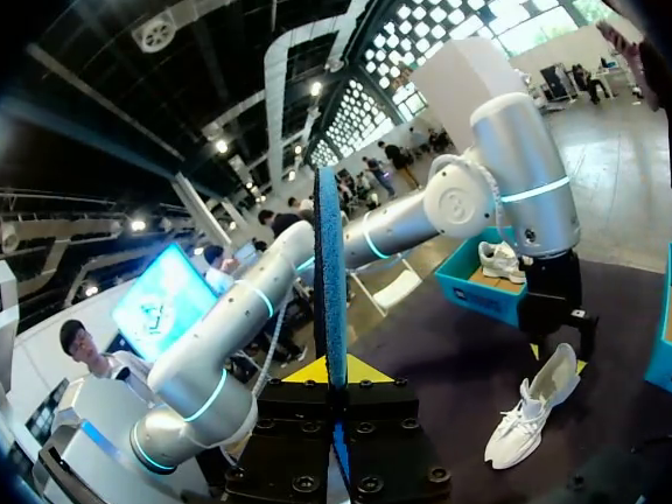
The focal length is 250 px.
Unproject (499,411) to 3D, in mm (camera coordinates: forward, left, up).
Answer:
(381, -378, -360)

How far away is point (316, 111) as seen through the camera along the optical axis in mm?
7314

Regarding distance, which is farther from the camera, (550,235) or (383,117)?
(383,117)

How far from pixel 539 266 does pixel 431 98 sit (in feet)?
21.451

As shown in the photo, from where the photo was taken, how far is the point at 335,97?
7203mm

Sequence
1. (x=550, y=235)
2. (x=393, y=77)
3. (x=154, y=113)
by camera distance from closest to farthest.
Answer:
(x=550, y=235)
(x=154, y=113)
(x=393, y=77)

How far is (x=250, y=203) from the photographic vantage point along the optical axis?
7.426 metres

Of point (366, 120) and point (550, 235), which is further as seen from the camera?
point (366, 120)

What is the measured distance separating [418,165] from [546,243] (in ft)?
24.643

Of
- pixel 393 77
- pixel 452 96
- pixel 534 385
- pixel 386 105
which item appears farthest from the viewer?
pixel 386 105

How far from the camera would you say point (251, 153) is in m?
7.256

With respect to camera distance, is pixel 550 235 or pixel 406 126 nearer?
pixel 550 235

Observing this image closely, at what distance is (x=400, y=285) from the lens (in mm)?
1889

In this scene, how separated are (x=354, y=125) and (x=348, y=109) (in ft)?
2.076

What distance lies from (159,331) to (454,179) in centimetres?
232.7

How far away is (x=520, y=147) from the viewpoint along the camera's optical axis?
0.609 feet

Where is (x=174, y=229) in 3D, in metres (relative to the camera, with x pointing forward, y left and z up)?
(6.429, 5.011, 0.773)

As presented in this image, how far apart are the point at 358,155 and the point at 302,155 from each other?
1834 mm

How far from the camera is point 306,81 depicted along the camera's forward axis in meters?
5.948

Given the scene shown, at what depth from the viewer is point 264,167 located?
7449 millimetres

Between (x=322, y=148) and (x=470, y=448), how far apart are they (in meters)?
8.080

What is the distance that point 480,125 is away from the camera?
219mm

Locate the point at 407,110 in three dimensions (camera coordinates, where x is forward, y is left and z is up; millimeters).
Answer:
(6331, -2136, 4322)
